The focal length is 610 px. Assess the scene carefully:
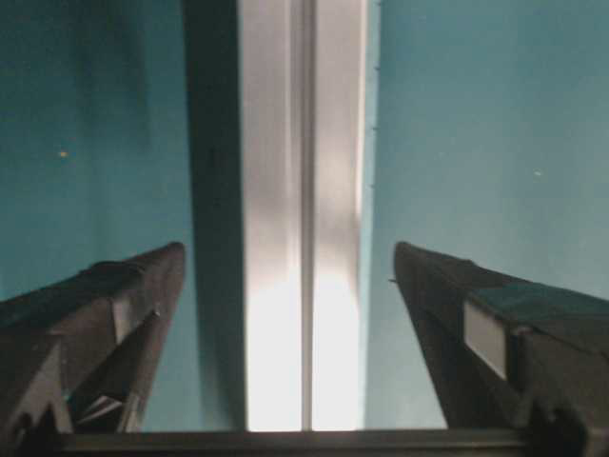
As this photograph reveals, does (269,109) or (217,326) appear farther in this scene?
(217,326)

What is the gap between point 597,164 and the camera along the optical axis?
21.1 centimetres

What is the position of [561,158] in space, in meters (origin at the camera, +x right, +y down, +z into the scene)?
(0.094, -0.023, 0.211)

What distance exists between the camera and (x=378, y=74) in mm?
205

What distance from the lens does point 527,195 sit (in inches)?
8.45

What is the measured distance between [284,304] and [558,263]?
103mm

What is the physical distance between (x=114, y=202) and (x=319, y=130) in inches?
3.27

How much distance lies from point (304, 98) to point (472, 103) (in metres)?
0.066

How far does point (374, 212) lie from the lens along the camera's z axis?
0.218 meters

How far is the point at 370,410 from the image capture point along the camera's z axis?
239mm

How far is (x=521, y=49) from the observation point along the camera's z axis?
7.96 inches

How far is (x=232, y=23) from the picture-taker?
19.7 cm

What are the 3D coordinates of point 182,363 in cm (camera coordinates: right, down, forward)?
(-4.3, 5.3, 23.3)

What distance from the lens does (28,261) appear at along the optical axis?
0.222 metres

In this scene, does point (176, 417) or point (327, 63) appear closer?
point (327, 63)

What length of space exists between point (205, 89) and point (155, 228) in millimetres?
53

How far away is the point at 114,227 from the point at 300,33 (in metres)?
0.098

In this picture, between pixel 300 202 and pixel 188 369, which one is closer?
pixel 300 202

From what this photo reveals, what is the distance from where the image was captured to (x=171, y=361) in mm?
232

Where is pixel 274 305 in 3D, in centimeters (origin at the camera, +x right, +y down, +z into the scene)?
(-0.6, 2.6, 19.4)

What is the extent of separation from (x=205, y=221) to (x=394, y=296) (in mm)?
75
